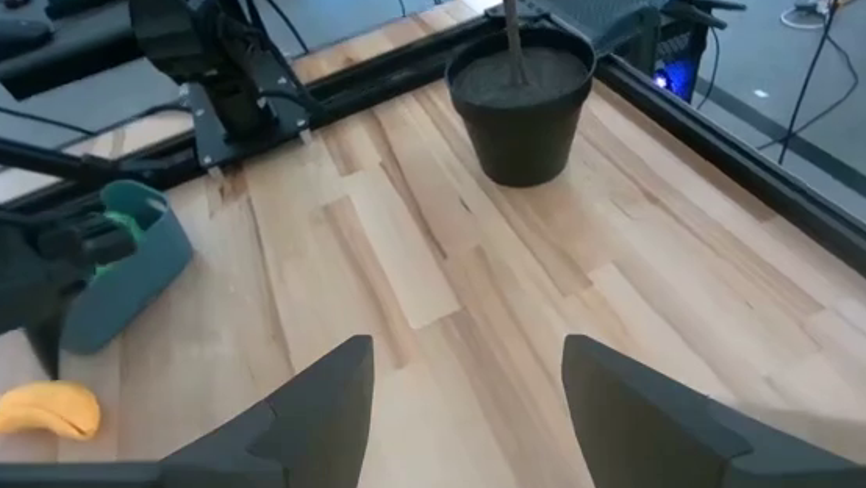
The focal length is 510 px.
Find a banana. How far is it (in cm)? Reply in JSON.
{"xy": [53, 404], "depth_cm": 36.8}
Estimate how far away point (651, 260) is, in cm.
38.3
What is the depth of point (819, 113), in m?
1.63
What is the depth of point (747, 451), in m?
0.06
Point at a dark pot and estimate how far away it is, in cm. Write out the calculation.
Pixel: (519, 133)
Endpoints: (465, 124), (590, 88)
Size in pixels = √((590 − 465)² + (124 − 88)²) = 130 px
Physical size ≈ 9.9 cm
Distance = focal length × physical size / size in pixels = 510 × 9.9 / 130 = 38.8 cm
